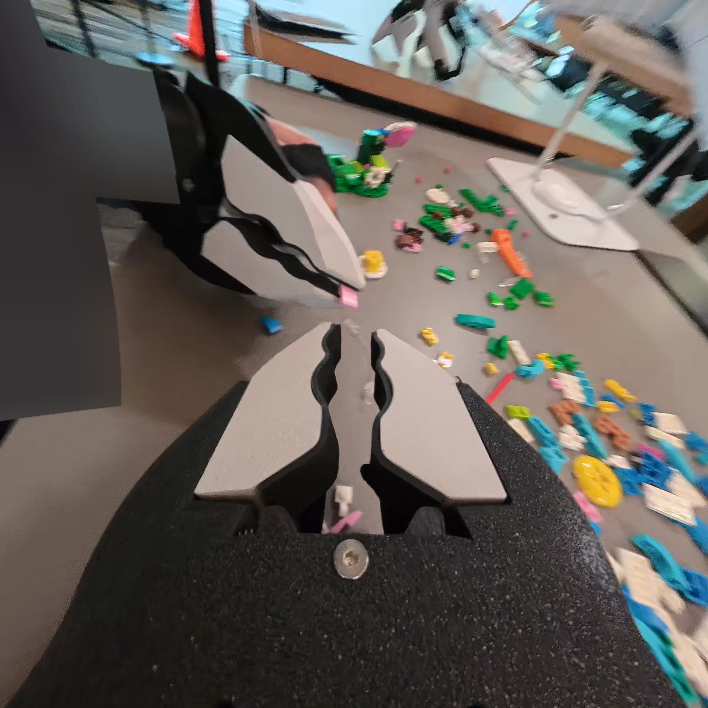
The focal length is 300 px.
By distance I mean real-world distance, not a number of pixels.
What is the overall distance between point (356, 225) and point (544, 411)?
0.236 metres

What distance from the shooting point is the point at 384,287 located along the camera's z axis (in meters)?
0.257

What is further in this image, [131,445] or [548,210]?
[548,210]

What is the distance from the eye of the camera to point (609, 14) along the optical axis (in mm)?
339

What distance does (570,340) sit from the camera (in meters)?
0.277

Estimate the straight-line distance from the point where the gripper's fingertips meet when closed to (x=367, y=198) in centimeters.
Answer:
25.6

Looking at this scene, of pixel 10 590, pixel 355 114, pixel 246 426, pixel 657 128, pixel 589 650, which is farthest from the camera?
pixel 657 128

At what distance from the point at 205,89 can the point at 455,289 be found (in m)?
0.226

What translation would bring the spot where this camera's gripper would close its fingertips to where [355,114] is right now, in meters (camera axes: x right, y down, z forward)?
(0.002, -0.375, 0.334)

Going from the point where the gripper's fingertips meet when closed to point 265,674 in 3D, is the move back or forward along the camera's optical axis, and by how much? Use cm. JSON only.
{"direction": "back", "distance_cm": 10.5}

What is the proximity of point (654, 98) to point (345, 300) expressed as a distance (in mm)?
2598

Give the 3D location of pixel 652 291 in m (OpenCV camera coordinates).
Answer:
(0.375, -0.078, 0.373)

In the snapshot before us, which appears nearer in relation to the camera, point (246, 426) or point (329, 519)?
point (246, 426)

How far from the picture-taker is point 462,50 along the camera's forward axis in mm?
518

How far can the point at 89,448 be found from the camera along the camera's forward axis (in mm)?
141

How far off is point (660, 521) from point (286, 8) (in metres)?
0.753

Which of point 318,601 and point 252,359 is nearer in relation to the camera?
point 318,601

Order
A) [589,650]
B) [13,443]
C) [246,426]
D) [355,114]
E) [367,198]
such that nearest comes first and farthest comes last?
1. [589,650]
2. [246,426]
3. [13,443]
4. [367,198]
5. [355,114]

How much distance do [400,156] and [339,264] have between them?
0.376 meters

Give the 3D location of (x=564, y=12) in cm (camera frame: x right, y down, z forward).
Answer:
(26.7, -43.3, 37.7)

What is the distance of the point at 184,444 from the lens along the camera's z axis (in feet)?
0.238

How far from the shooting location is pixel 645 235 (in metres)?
0.476

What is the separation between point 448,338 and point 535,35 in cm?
417.5

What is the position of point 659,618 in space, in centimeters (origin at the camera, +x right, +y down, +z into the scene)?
(15.5, 13.4, 15.1)

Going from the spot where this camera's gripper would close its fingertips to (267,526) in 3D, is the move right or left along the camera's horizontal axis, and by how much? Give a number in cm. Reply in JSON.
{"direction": "left", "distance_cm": 1.7}

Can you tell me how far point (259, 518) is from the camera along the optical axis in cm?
6.2

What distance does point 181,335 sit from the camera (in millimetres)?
186
